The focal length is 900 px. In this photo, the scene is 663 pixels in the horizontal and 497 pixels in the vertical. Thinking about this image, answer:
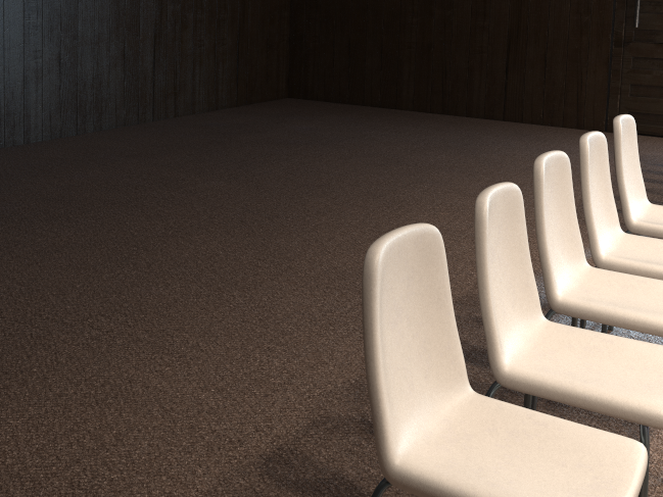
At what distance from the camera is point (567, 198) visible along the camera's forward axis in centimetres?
325

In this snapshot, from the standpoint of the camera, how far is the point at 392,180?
6.80m

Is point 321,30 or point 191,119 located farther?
point 321,30

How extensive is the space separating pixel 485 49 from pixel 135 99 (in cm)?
390

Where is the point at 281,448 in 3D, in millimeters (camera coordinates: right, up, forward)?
(-162, -614, 2962)

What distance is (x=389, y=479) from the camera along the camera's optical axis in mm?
1968

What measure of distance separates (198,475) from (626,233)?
85.4 inches

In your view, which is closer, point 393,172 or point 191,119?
point 393,172

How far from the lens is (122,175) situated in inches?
258

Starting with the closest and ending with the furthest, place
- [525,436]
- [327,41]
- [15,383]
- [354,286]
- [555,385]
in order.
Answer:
[525,436]
[555,385]
[15,383]
[354,286]
[327,41]

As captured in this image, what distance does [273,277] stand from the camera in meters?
4.52

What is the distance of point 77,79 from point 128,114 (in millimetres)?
816

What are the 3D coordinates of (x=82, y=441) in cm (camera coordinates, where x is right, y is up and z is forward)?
(-79, -60, 292)

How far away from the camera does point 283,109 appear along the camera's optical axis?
10.2 metres

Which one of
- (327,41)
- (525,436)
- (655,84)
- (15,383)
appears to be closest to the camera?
(525,436)

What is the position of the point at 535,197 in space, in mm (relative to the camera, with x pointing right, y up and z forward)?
(654, 168, 2955)

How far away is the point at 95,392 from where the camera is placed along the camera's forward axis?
128 inches

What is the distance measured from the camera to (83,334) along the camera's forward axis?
3.72 m

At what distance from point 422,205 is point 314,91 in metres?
5.27

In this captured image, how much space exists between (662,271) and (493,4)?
6900 millimetres

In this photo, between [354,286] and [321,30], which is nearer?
[354,286]

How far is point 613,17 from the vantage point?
9145mm

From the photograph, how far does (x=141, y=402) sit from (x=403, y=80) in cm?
777
